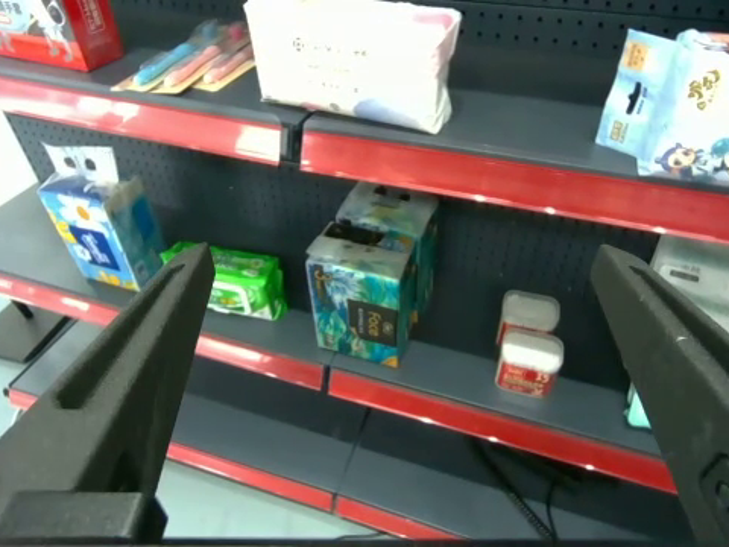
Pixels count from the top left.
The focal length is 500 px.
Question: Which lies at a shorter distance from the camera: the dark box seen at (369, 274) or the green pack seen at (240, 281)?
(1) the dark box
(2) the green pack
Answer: 1

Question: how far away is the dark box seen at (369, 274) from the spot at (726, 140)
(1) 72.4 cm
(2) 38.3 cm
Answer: 2

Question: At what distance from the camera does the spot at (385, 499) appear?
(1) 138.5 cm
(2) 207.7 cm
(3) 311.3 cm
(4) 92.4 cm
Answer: 4

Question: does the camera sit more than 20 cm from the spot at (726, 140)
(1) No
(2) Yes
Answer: 2

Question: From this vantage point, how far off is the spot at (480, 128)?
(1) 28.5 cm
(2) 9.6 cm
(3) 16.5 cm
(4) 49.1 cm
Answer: 4

